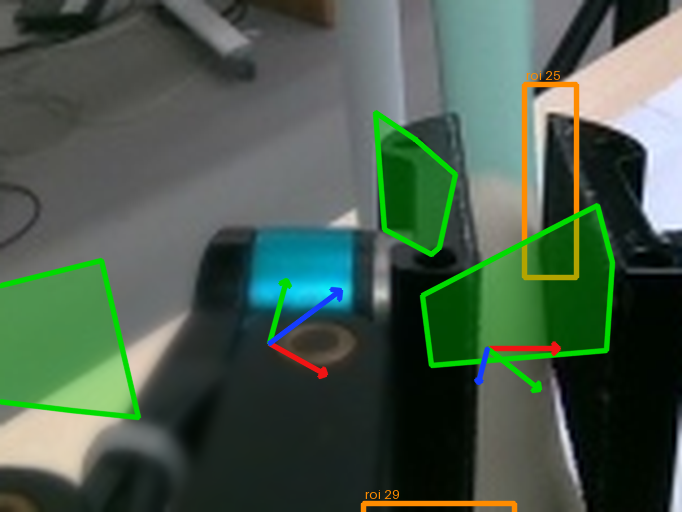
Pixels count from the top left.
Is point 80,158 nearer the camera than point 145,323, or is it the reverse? Point 145,323.
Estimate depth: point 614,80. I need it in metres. 0.80 m.
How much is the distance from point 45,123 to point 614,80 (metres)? 1.44 m.
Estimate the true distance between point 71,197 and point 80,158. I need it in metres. 0.12 m.
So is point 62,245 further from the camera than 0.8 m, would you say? Yes.
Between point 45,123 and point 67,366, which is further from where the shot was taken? Point 45,123.
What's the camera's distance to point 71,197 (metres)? 1.79 m.
